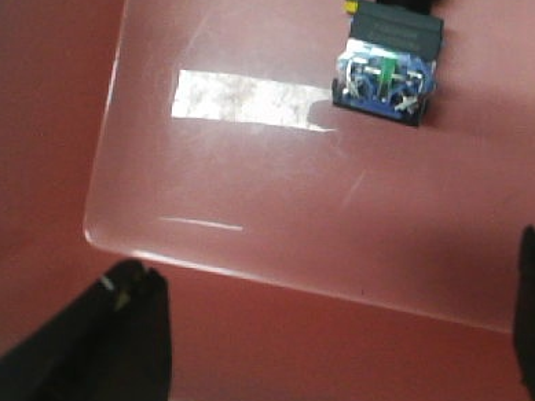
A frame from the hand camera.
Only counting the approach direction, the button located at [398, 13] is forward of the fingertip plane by 14.3cm.
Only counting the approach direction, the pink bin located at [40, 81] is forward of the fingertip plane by 12.1cm.
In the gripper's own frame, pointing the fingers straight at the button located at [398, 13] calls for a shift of 2.2cm right and 2.2cm up.
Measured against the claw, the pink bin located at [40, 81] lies left.
